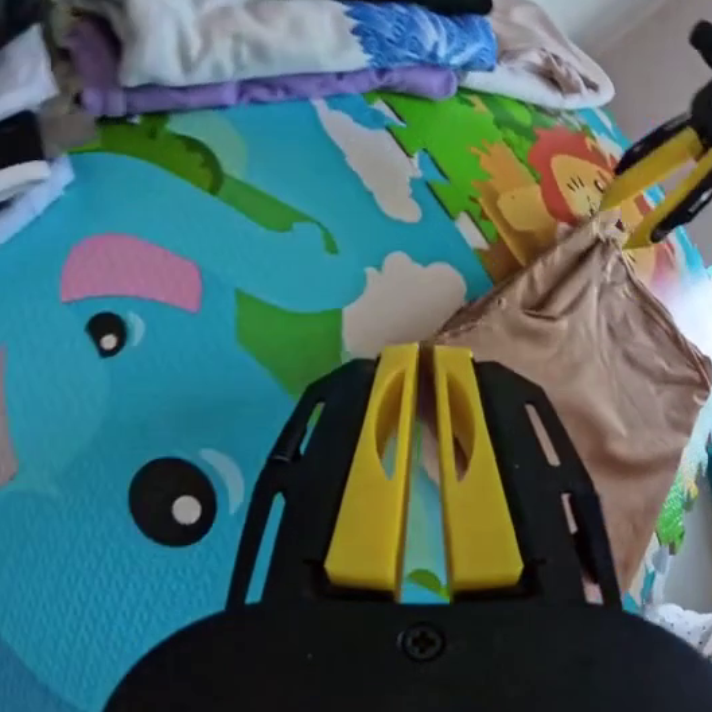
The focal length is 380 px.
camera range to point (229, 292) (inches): 9.8
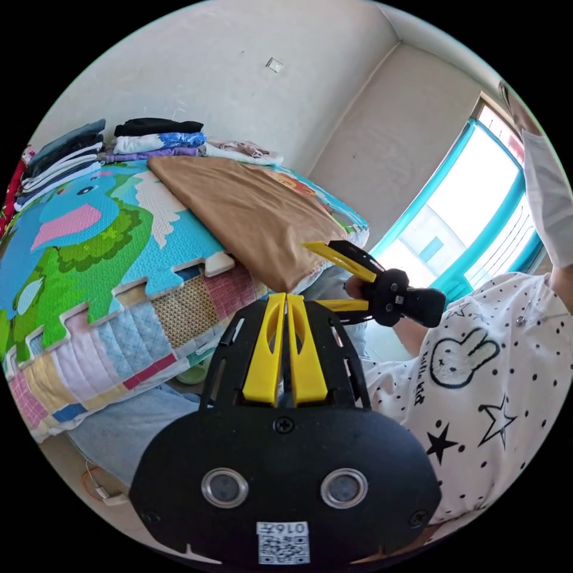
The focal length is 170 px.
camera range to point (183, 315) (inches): 7.8
